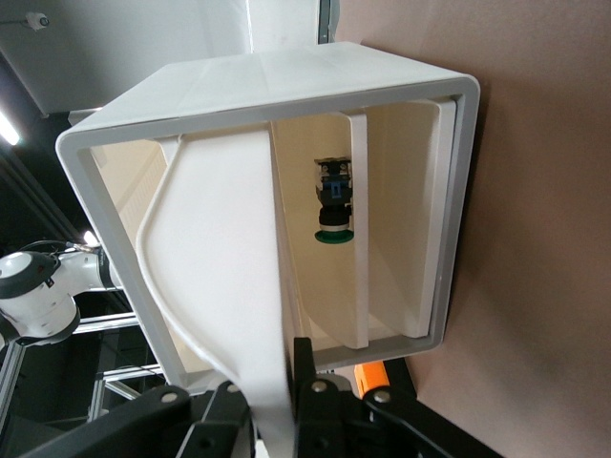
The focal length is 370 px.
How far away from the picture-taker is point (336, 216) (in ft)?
1.13

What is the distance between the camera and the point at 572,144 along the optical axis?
0.655 ft

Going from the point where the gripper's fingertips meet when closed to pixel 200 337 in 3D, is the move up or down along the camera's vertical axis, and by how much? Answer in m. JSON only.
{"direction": "up", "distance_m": 0.027}

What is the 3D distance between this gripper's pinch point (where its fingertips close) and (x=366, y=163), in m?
0.17

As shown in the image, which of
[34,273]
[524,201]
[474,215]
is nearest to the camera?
[524,201]

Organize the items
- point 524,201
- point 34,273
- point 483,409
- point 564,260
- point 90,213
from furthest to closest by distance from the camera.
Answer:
point 34,273, point 483,409, point 90,213, point 524,201, point 564,260

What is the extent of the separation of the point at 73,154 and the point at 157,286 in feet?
0.52

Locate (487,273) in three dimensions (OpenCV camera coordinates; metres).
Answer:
(0.144, 0.033, 0.297)

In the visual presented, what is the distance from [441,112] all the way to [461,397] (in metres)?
0.28

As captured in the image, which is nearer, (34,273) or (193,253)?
(193,253)

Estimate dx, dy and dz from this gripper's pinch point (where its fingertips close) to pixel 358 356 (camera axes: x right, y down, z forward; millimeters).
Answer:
(64, 70, 233)

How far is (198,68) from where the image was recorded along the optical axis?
438mm

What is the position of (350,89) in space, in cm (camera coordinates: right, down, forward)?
(2.9, -9.7, 24.9)

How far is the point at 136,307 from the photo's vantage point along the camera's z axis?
0.31 m

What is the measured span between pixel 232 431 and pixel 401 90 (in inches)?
9.08

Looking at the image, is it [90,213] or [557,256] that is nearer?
[557,256]

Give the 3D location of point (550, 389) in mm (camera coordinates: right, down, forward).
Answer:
(159, 103, 241)

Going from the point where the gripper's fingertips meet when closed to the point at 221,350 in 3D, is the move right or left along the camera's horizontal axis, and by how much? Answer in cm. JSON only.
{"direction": "left", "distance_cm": 1.8}

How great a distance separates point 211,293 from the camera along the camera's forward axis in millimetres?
137

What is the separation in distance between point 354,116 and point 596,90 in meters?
0.14

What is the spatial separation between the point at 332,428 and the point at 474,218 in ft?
0.84

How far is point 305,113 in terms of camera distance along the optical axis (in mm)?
246

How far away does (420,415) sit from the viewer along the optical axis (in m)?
0.10

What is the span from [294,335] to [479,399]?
26.3 centimetres

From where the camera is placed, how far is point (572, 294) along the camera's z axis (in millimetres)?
213

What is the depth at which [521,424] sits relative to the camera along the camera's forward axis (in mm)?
276
